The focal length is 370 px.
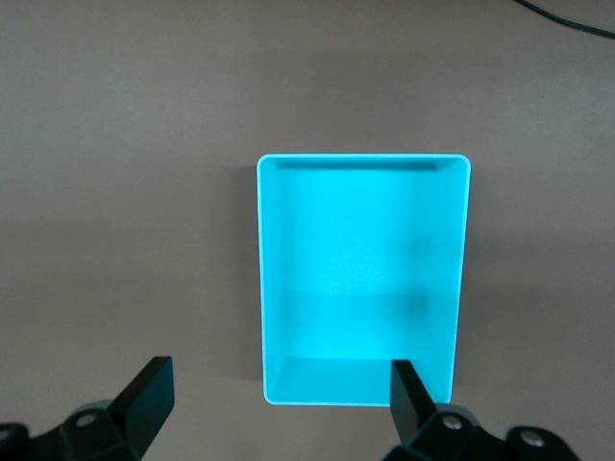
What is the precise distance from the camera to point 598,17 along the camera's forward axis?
466mm

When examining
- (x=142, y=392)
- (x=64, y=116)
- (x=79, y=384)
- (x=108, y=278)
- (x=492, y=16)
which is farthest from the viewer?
(x=79, y=384)

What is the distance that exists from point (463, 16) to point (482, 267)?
338 mm

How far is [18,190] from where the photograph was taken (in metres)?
0.54

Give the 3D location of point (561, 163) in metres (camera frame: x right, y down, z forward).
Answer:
(0.343, -0.093, 0.502)

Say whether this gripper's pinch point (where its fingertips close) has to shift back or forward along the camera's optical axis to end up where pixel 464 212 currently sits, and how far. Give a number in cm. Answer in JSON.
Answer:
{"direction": "forward", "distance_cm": 23.2}

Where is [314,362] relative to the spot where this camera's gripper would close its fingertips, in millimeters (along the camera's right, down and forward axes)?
(18, 136, 392)

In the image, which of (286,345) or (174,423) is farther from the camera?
(174,423)

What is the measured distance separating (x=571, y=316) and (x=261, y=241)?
469 mm

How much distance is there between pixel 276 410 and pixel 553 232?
1.625 ft

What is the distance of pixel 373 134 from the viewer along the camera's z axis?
19.93 inches

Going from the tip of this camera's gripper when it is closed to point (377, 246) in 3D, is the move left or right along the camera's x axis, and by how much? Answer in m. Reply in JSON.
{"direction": "right", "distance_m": 0.107}

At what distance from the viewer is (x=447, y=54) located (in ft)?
1.58

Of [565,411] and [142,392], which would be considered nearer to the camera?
[142,392]

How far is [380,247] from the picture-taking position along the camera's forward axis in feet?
1.74

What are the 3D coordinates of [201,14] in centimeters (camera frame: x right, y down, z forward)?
(-14.3, -28.7, 48.7)

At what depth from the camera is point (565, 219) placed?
515mm

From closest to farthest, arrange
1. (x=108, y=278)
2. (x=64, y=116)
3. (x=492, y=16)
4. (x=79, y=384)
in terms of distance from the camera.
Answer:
(x=492, y=16)
(x=64, y=116)
(x=108, y=278)
(x=79, y=384)

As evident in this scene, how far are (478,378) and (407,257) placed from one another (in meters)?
0.23

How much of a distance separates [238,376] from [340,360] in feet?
0.54

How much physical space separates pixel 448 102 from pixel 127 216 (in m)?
0.48

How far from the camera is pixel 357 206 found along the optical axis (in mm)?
522

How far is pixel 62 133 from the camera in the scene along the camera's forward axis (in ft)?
1.72

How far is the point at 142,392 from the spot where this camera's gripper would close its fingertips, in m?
0.06

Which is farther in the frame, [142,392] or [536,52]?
[536,52]

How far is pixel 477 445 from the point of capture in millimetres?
98

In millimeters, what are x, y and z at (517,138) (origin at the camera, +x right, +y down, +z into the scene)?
(280, -126, 498)
